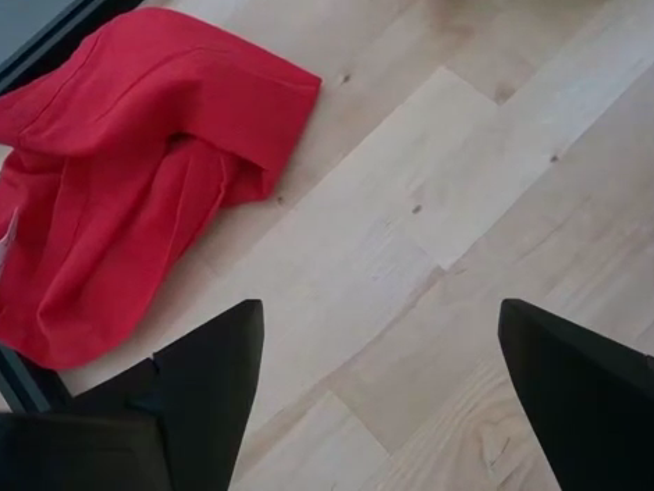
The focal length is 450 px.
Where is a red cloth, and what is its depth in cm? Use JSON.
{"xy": [153, 131], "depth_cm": 25.9}
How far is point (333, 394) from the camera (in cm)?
24.8
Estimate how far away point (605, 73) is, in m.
0.27
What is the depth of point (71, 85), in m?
0.27
